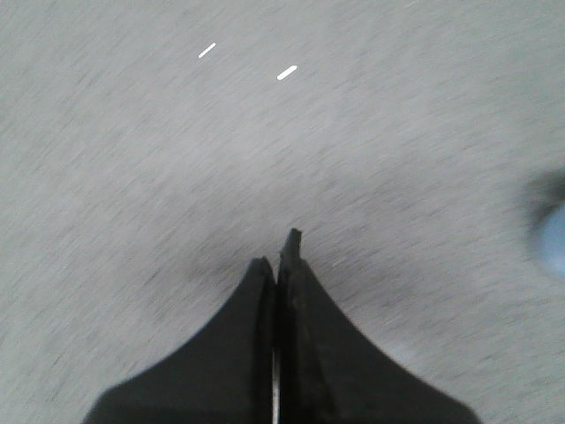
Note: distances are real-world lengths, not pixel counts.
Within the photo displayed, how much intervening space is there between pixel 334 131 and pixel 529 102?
6.72 inches

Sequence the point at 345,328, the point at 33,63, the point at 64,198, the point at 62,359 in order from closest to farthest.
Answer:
the point at 345,328, the point at 62,359, the point at 64,198, the point at 33,63

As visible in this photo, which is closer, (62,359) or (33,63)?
(62,359)

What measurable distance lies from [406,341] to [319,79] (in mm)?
228

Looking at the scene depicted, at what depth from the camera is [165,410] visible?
0.174 feet

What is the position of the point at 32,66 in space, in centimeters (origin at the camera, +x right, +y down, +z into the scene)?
(-22.7, -11.4, 39.5)

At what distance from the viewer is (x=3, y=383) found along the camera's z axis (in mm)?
322

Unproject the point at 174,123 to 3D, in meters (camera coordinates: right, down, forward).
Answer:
(-0.095, -0.060, 0.377)

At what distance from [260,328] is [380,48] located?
0.360 meters

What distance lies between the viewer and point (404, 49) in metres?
0.394

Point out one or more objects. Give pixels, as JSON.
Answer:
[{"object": "blue cup", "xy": [553, 238]}]

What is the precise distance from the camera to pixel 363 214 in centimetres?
35.3

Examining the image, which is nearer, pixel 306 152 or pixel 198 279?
pixel 198 279

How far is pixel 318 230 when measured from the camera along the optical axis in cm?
34.9

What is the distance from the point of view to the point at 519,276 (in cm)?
33.5

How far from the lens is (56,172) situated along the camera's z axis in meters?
0.367

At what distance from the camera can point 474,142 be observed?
0.368 meters

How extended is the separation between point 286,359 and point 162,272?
0.269 meters
